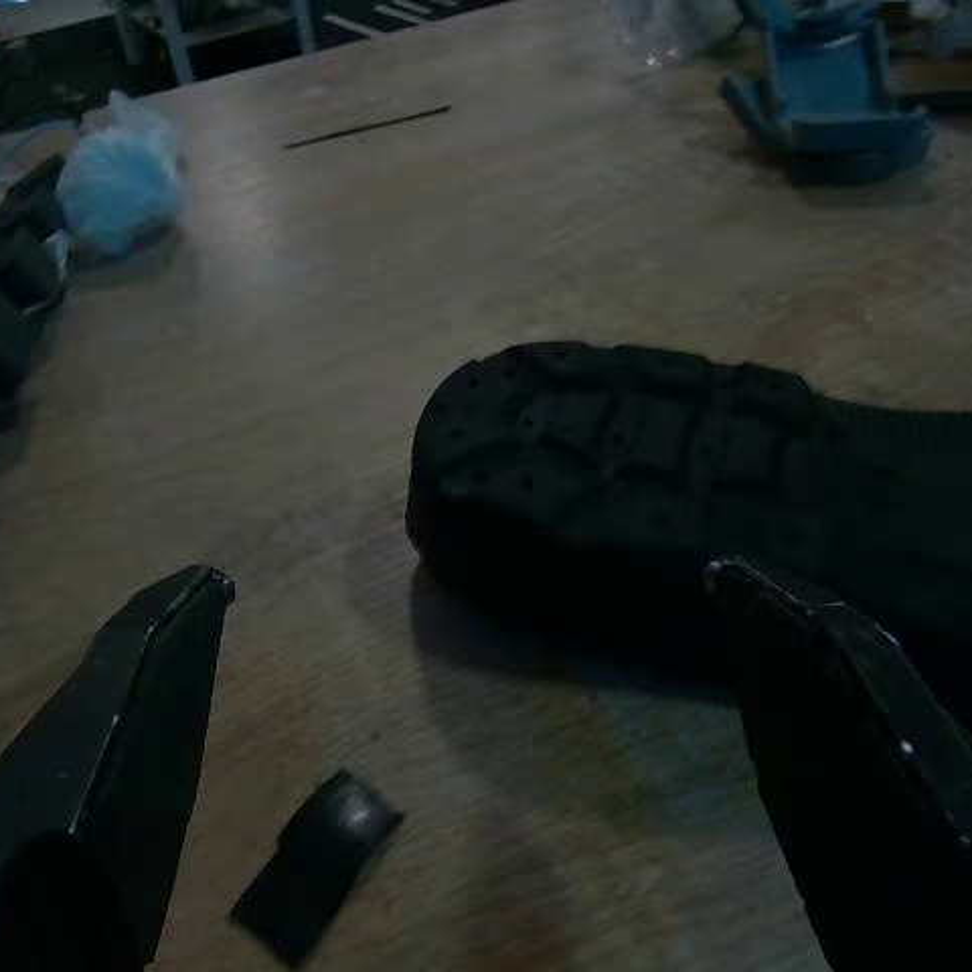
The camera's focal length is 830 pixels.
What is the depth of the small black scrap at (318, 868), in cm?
16.8
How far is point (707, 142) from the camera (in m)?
0.396
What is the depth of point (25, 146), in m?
0.433
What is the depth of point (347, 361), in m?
0.295
